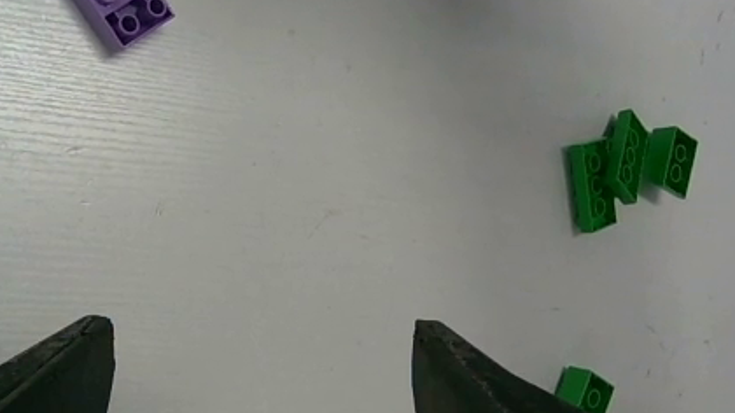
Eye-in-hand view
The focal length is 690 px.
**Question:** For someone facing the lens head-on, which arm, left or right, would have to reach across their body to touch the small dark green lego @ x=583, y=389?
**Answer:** Right.

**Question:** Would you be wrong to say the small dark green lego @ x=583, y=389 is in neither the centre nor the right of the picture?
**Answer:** Yes.

